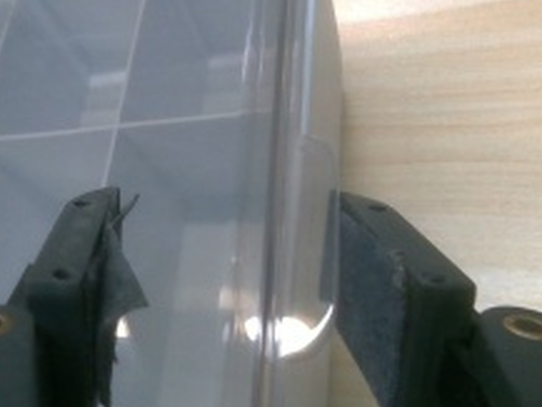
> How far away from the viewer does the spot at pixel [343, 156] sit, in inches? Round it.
8 inches
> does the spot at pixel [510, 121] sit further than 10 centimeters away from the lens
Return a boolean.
true
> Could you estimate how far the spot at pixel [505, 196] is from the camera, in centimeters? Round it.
19 centimeters
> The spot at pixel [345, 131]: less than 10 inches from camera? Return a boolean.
true
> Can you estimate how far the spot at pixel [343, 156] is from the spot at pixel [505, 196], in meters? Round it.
0.05 meters
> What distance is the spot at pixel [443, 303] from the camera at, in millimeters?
77 millimeters
